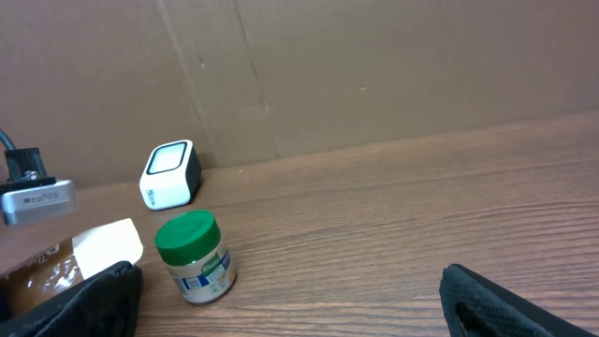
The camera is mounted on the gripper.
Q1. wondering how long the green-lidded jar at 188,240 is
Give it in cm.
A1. about 10.0 cm

